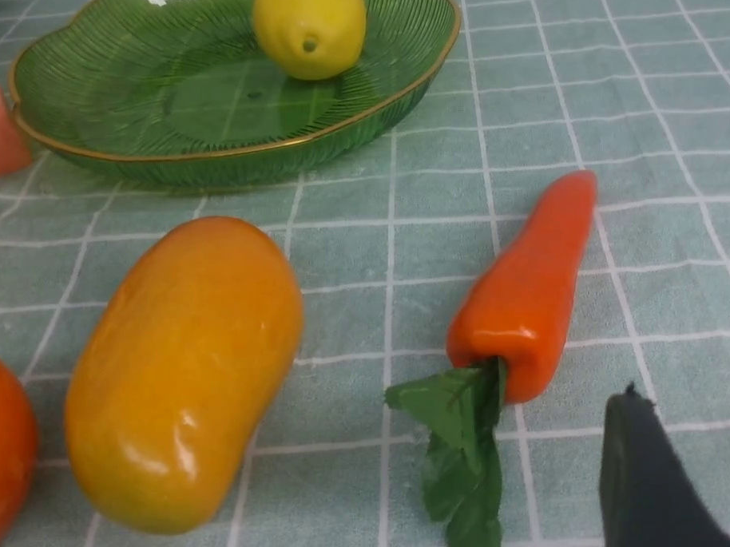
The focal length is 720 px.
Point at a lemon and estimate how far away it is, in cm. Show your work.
Pixel: (307, 2)
Opposite edges: (254, 26), (366, 26)
Apparent size = 366 - 254 = 112 px
Physical size: about 6.3 cm
Depth = focal length * physical size / apparent size = 720 * 6.3 / 112 = 40.5 cm
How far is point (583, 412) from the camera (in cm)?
26.3
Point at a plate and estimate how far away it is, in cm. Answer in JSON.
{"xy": [155, 98], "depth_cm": 44.3}
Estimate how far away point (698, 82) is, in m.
0.42
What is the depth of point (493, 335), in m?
0.24
